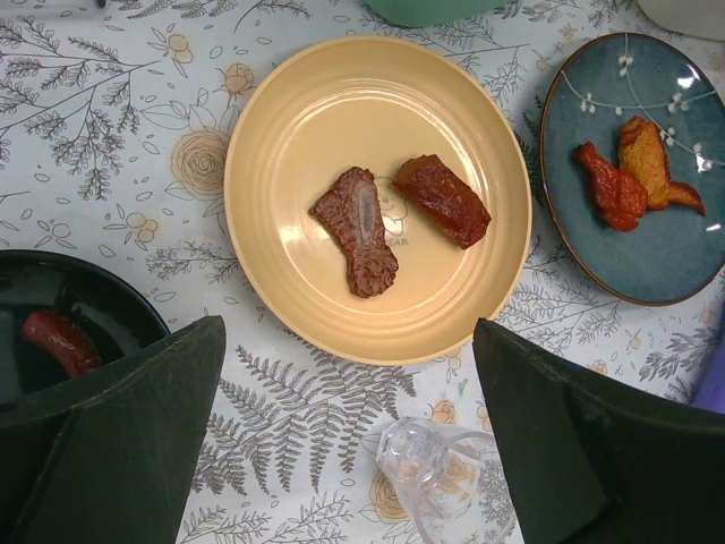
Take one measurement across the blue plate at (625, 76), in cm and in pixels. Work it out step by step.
Actual span ~ 20.7 cm
Edge pixels: (632, 34), (632, 302)
Apparent span = 302 - 34 = 268 px
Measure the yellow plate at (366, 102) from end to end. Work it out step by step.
Actual span ~ 19.6 cm
Edge pixels: (377, 37), (377, 363)
Apparent span = 363 - 37 = 326 px
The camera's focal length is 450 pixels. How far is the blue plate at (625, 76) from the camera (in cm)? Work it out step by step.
Depth = focal length * actual span / apparent span = 450 * 20.7 / 268 = 34.8 cm
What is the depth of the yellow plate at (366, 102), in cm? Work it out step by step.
Depth = focal length * actual span / apparent span = 450 * 19.6 / 326 = 27.1 cm
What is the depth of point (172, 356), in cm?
10.8
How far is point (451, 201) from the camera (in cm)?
28.4
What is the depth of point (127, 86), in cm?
24.7
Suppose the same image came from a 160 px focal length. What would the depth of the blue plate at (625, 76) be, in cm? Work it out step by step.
Depth = focal length * actual span / apparent span = 160 * 20.7 / 268 = 12.4 cm
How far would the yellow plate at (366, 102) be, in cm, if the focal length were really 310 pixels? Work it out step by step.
Depth = focal length * actual span / apparent span = 310 * 19.6 / 326 = 18.6 cm
